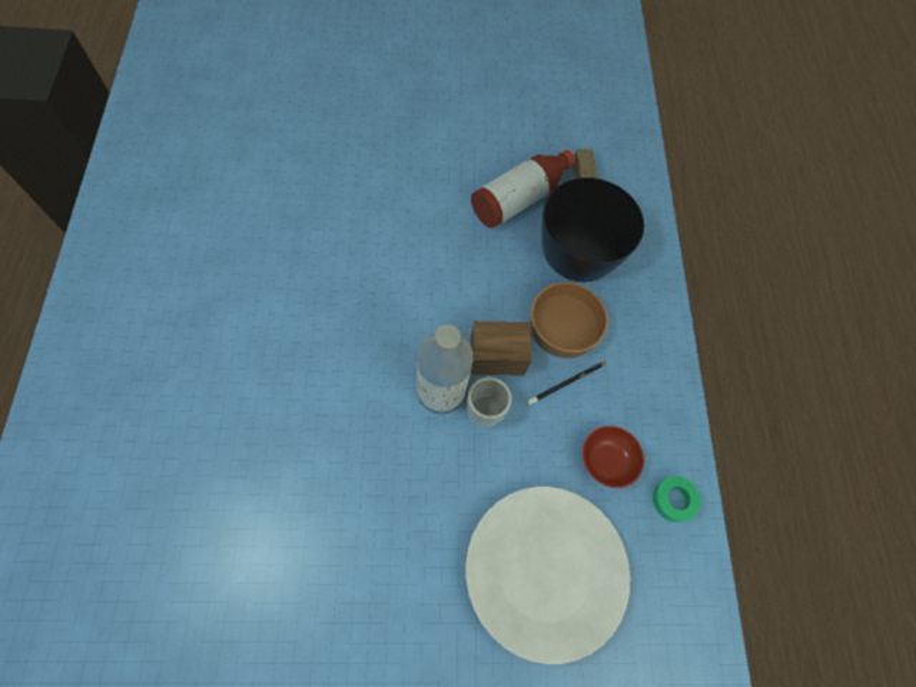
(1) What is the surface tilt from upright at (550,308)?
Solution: 89 deg
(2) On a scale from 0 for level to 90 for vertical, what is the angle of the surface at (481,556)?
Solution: 26 deg
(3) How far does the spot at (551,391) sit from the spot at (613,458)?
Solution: 0.128 m
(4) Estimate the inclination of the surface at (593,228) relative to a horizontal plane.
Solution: 1 deg
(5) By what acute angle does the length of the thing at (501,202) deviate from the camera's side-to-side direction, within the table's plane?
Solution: 38 deg
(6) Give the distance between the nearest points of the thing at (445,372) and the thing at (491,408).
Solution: 0.006 m
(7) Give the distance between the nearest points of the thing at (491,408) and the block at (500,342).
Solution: 0.028 m
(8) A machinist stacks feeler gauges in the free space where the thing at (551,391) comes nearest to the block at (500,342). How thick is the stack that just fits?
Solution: 0.035 m
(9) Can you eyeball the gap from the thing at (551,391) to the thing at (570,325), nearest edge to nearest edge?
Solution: 0.022 m
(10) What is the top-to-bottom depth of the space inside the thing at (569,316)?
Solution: 0.030 m
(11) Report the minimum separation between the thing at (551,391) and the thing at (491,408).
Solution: 0.039 m
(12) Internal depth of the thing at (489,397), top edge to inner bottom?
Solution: 0.061 m
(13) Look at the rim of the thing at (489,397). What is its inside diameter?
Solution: 0.051 m
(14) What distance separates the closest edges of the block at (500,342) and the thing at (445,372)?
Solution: 0.016 m
